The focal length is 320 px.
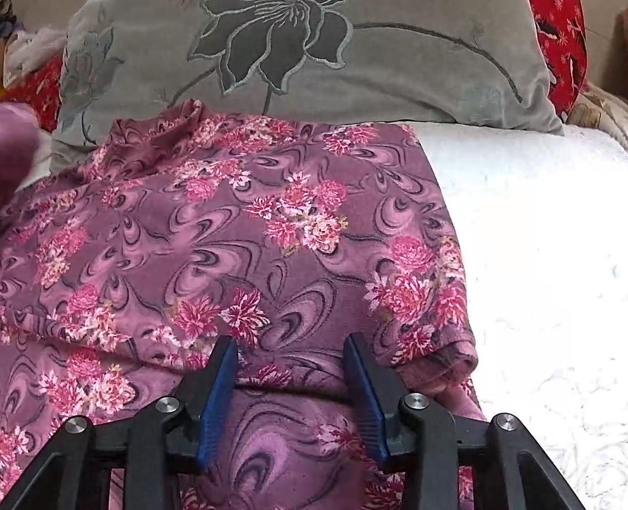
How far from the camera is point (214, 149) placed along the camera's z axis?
0.234m

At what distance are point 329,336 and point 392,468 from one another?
0.063m

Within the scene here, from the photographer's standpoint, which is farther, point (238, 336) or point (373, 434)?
point (238, 336)

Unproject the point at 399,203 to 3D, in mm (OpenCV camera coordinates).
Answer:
(46, -28, 167)

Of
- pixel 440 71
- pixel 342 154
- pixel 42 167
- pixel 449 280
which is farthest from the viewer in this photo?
pixel 42 167

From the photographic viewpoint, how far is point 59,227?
0.624ft

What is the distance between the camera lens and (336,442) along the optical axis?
0.309 ft

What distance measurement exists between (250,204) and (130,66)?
27.2 cm

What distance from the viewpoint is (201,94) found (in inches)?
11.05

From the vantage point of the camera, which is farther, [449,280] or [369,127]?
[369,127]

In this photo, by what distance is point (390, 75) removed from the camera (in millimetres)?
255

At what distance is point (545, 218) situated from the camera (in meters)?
0.172

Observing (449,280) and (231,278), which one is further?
(231,278)

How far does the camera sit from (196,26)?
25.5 cm

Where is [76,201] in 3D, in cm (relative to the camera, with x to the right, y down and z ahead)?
(-19.9, -4.7, 21.3)

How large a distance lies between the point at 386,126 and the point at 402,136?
0.69 inches

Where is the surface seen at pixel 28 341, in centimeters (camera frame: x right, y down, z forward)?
(-15.9, 4.9, 12.0)

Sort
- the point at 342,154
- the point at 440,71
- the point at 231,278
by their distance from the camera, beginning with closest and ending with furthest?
the point at 231,278 → the point at 342,154 → the point at 440,71

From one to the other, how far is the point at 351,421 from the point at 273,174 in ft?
0.501

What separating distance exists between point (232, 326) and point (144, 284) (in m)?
0.056

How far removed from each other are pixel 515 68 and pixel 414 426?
0.328 metres

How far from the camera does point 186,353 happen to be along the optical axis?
0.390 feet

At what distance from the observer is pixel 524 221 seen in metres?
0.172
